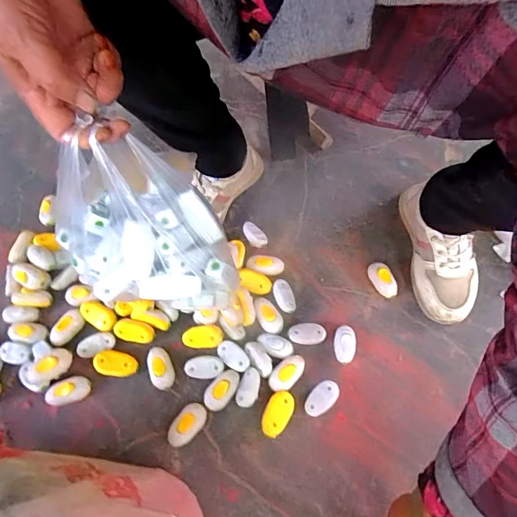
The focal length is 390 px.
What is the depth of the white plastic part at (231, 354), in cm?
55.1
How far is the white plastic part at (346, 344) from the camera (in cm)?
56.4
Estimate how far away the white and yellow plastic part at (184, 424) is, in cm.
52.1
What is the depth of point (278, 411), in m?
0.512
